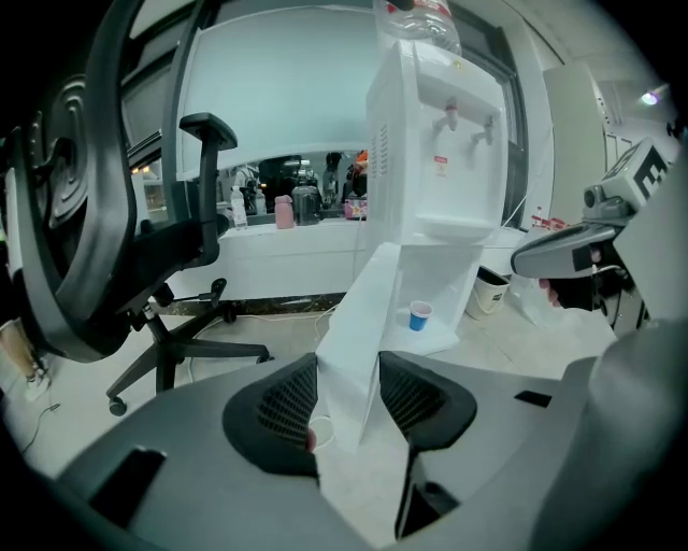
Which of point column 316, row 170 or point column 321, row 310 is the shorter distance from the camera? Of point column 316, row 170 and point column 321, row 310, nearest the camera position is point column 321, row 310.
In this picture, how far from the camera is point column 427, row 211? The depth of point column 427, row 211 is 30 centimetres.
Can you tell how far point column 237, row 210 is from the camera? Along the camera's viewing axis, point column 237, row 210 is 66 centimetres out.
How much further from the lens than point column 214, row 212 is point column 478, row 326? The range offset of point column 478, row 326 beyond point column 214, row 212 is 28 centimetres.
Find the distance between point column 287, row 150 and the camera. Seen from the camera, point column 287, row 150 lies at a depth of 71 centimetres.
What's the straight distance from point column 321, row 310 over to point column 237, row 210? distance from point column 321, row 310 to point column 237, row 210 is roughly 63 centimetres
Please determine how far apart point column 316, row 170 and point column 287, row 150 are. Measured in 3D, the distance from point column 316, row 170 to point column 287, row 150 is 20 centimetres.
